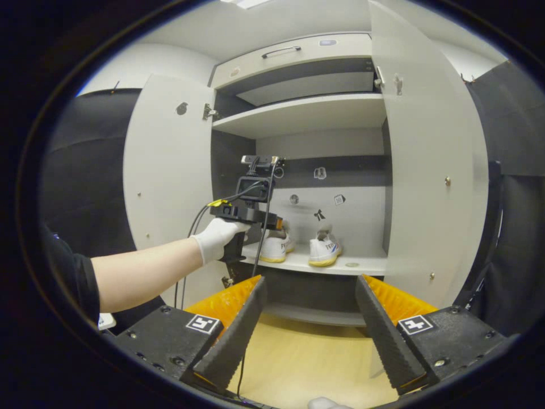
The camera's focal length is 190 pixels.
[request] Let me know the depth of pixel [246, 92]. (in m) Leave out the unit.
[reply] 0.521
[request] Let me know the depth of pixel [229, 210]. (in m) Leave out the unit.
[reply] 0.330
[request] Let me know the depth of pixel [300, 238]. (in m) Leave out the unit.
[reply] 0.706
